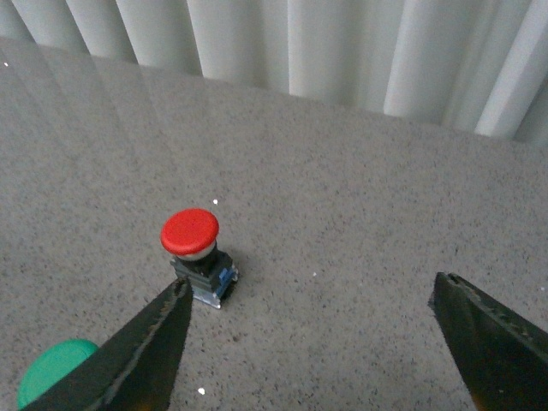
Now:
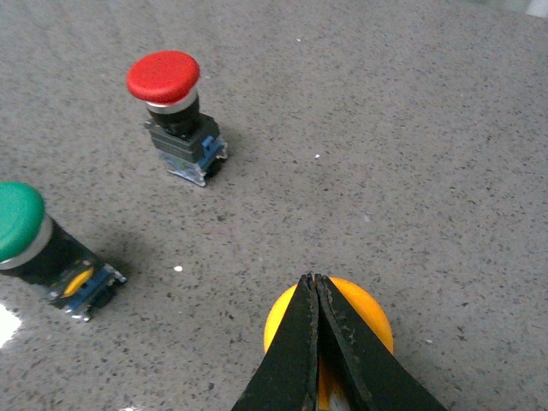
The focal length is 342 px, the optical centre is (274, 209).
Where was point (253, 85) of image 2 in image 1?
[255, 207]
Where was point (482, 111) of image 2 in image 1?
[449, 225]
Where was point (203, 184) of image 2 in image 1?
[218, 306]
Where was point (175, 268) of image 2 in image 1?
[198, 390]
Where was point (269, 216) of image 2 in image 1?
[277, 334]
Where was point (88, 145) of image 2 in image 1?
[116, 270]
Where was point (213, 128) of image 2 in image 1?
[227, 261]
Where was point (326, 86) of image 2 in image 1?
[317, 207]
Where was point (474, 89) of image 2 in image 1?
[441, 204]
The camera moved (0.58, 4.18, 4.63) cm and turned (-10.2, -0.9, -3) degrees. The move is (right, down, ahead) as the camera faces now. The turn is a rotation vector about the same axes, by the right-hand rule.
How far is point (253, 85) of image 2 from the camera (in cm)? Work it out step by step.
In image 1: (255, 207)
Lens distortion: small
Corrected for the turn = (255, 207) rotated by (10.2, 0.9, 3) degrees = (262, 145)
Shift in y = 145 - 85 = 60 px
Pixels from centre = 145 - 209 = -64 px
Depth = (focal length * move down - pixels from centre * move ahead) / shift = (342 * 4.18 - (-64) * 4.63) / 60 = (1429.56 - (-296.32)) / 60 = 1725.88 / 60 = 28.8 cm
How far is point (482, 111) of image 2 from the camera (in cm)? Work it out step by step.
In image 1: (449, 225)
Lens distortion: small
Corrected for the turn = (449, 225) rotated by (10.2, 0.9, 3) degrees = (457, 173)
Shift in y = 173 - 111 = 62 px
Pixels from centre = 173 - 209 = -36 px
Depth = (focal length * move down - pixels from centre * move ahead) / shift = (342 * 4.18 - (-36) * 4.63) / 62 = (1429.56 - (-166.68)) / 62 = 1596.24 / 62 = 25.7 cm
